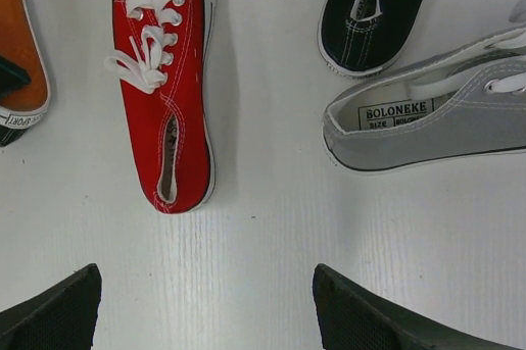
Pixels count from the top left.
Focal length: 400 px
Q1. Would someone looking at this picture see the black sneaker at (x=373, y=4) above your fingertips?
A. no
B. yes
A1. B.

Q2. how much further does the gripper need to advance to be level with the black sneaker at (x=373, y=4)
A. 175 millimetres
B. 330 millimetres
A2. A.

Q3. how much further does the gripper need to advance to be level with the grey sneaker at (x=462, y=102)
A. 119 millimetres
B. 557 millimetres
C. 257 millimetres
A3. A.

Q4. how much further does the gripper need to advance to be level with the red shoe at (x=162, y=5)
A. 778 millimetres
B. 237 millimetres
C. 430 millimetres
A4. B.

